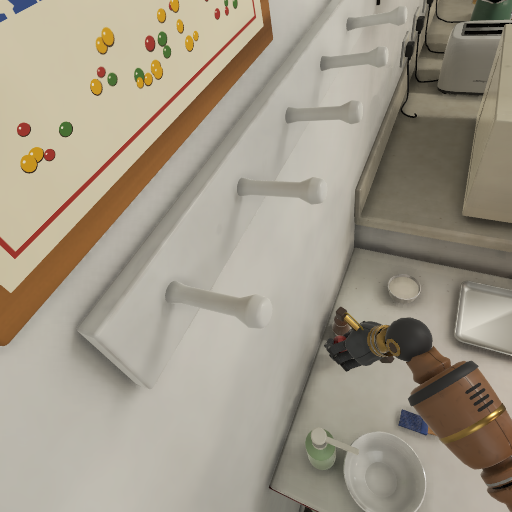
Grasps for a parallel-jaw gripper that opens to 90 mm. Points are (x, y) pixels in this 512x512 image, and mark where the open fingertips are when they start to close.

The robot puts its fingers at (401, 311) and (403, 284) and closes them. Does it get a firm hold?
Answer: No

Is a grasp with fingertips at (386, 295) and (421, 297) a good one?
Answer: Yes

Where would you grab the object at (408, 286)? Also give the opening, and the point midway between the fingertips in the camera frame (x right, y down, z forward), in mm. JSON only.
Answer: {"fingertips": [[386, 294], [421, 297]], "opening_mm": 90, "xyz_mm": [403, 108, 1016]}

